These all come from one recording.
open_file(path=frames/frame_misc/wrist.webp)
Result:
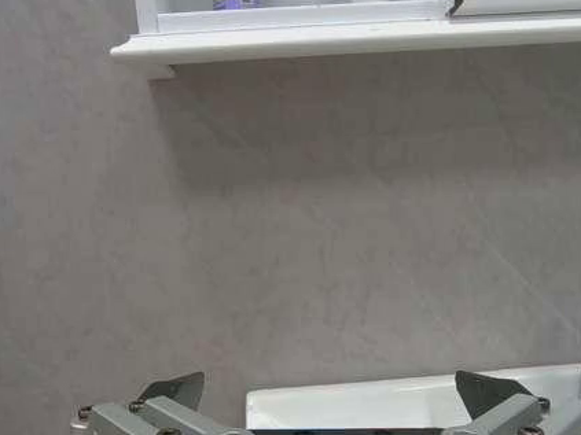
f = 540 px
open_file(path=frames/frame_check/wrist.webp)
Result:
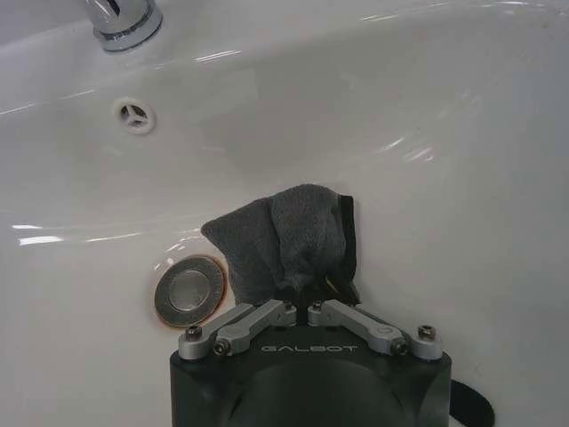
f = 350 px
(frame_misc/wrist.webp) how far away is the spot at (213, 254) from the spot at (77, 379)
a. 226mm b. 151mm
a.
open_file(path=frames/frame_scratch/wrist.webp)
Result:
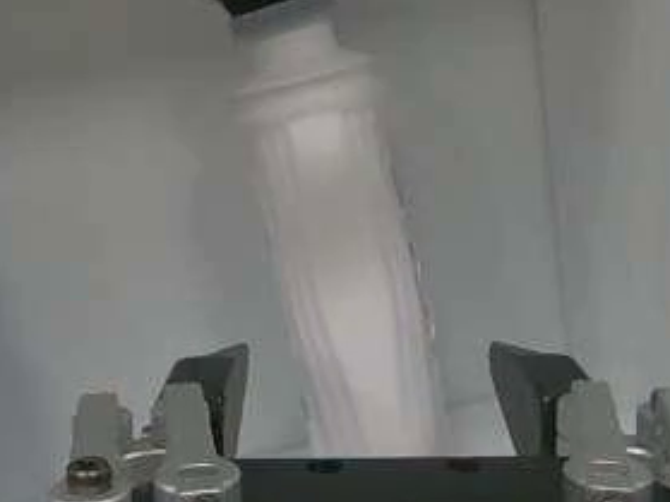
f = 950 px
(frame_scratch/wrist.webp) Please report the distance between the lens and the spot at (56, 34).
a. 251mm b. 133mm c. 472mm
a.
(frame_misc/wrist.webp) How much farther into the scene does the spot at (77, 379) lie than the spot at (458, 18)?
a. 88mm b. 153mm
b.
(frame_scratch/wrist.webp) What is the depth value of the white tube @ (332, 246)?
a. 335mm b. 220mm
b.
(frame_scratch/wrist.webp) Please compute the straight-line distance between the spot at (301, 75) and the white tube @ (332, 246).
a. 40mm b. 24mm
a.
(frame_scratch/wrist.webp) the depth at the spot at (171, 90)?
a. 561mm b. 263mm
b.
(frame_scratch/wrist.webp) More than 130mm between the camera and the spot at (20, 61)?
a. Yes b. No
a.
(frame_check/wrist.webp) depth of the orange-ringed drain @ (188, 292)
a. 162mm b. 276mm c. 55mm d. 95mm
b.
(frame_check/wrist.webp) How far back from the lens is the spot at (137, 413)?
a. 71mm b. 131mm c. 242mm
c.
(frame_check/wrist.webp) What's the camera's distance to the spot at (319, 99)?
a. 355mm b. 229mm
b.
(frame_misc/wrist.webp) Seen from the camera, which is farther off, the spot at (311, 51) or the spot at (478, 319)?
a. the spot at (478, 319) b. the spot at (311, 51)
a.
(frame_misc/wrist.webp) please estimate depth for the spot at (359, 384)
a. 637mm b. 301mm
a.
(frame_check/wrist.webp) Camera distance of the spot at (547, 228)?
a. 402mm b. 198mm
b.
